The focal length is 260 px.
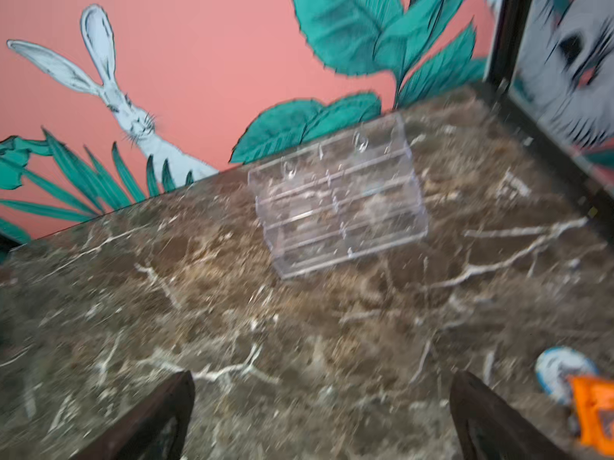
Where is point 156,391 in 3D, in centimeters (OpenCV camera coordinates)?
(-4.8, 4.8, 8.3)

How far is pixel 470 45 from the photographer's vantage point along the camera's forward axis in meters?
0.443

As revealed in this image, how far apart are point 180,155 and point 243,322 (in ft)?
1.307

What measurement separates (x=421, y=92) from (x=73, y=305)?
743 millimetres

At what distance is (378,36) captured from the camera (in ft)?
1.419

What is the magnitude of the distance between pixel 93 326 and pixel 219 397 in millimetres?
283

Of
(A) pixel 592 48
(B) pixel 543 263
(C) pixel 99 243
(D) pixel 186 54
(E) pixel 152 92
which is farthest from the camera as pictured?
(C) pixel 99 243

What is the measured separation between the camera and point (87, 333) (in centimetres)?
42.8

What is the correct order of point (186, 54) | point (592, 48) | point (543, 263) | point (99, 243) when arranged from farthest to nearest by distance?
point (99, 243) > point (186, 54) > point (592, 48) > point (543, 263)

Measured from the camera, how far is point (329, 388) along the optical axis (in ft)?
0.854

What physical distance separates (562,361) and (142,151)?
712 millimetres

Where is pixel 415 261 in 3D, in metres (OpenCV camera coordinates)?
(0.131, 0.036, 0.302)

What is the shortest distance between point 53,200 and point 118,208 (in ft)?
0.436

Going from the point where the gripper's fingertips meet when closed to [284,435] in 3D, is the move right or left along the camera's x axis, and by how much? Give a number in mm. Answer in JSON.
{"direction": "left", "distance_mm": 27}

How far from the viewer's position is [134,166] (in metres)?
0.587

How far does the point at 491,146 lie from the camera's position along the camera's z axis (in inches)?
13.94

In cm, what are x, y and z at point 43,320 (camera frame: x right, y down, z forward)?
(-47.4, 15.3, 48.5)

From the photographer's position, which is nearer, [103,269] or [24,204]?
[103,269]

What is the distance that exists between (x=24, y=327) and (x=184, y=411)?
24.83 inches

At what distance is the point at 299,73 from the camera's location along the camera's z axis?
46.9cm

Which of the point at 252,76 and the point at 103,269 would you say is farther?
the point at 103,269

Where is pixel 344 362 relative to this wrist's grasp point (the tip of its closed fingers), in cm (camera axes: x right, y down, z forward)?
(3.5, 7.9, 17.5)

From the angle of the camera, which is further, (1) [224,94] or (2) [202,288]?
(1) [224,94]

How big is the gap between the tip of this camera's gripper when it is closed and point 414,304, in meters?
0.215

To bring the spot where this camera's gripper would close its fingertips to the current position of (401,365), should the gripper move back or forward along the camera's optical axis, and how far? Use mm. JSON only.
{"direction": "forward", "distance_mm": 155}

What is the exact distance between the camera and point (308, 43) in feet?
1.433

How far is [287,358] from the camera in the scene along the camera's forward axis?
0.960 feet
